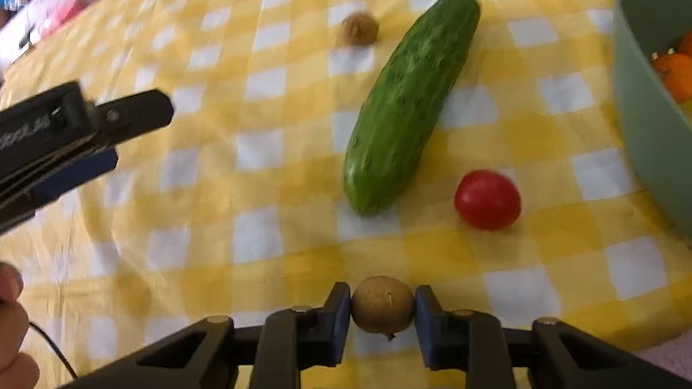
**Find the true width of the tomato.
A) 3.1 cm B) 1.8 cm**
A

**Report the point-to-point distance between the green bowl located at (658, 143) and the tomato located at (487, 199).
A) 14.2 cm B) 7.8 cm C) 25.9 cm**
B

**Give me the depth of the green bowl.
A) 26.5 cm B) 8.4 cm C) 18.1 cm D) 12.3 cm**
D

